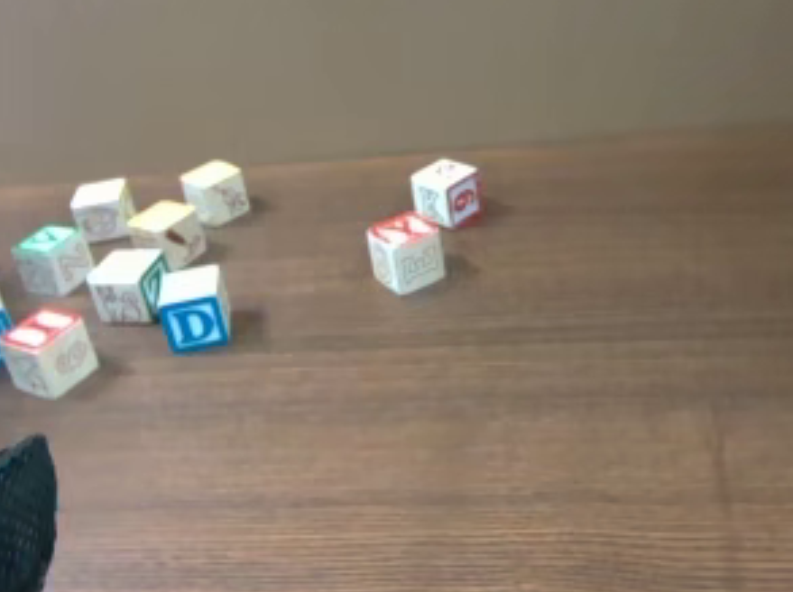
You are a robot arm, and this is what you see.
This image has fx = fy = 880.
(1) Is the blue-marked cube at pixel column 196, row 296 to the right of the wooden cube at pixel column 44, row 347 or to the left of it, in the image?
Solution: Right.
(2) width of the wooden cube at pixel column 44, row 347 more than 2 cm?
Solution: Yes.
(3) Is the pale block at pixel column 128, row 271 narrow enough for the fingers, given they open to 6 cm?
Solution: Yes.
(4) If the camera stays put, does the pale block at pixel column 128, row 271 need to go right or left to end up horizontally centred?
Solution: Right.
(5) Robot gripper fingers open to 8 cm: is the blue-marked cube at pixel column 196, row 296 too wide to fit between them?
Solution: No.
